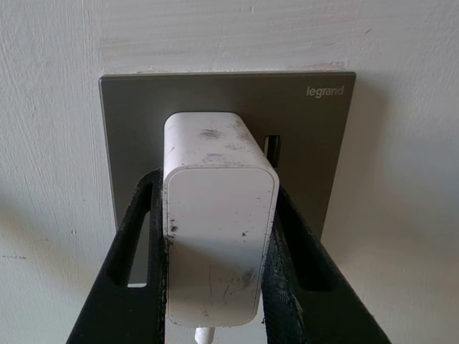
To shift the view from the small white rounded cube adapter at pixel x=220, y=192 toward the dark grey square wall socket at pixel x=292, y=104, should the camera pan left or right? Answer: right
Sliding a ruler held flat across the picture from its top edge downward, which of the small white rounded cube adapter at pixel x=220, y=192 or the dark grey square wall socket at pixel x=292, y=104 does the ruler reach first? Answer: the dark grey square wall socket
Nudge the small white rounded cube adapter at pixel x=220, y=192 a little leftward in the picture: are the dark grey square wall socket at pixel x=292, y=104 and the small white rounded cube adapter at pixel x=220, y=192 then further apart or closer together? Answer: further apart
